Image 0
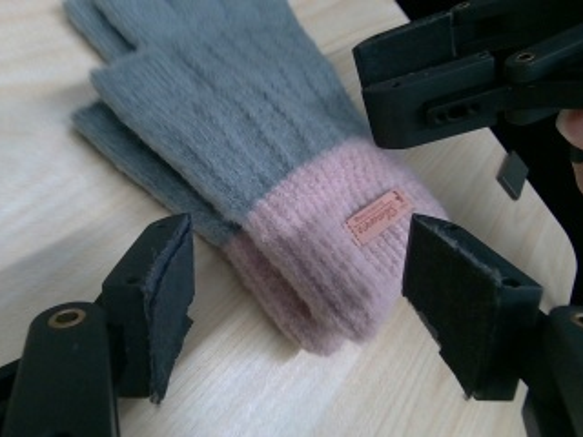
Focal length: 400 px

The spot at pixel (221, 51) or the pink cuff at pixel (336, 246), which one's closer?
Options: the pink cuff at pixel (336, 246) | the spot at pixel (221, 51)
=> the pink cuff at pixel (336, 246)
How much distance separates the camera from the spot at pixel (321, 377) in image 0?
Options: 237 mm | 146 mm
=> 146 mm
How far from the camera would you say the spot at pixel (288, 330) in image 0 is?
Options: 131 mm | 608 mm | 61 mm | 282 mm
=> 131 mm
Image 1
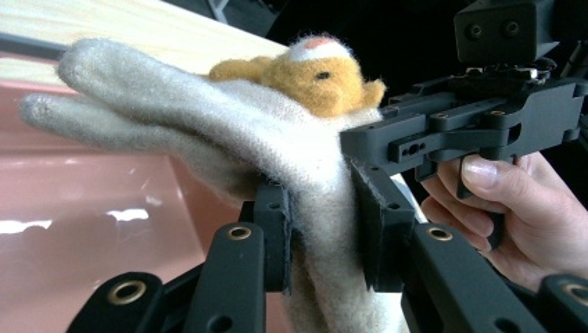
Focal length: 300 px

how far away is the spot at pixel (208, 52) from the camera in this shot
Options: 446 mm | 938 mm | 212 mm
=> 446 mm
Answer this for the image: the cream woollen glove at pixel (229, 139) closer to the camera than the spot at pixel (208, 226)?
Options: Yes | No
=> Yes
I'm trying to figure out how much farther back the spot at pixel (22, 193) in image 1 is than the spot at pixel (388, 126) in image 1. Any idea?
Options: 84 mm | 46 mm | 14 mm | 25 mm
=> 84 mm
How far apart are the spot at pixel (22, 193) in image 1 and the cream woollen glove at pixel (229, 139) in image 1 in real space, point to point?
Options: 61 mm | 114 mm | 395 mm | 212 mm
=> 212 mm
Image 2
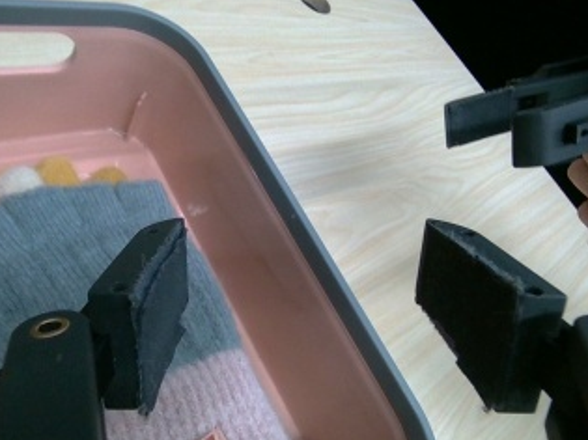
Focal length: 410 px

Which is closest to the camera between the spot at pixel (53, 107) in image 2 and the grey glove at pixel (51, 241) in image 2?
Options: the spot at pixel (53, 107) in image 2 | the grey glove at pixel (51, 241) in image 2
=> the grey glove at pixel (51, 241) in image 2
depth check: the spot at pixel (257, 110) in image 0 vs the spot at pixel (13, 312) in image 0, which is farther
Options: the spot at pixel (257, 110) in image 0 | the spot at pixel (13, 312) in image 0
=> the spot at pixel (257, 110) in image 0
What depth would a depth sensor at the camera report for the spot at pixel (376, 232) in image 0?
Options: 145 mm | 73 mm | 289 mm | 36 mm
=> 145 mm
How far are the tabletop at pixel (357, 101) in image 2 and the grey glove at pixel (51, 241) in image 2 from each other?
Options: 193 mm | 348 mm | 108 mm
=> 348 mm
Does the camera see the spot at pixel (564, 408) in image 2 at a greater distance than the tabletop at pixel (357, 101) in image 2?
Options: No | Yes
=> No
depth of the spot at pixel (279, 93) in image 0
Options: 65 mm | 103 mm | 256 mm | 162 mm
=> 162 mm
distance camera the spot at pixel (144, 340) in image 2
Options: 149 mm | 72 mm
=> 72 mm
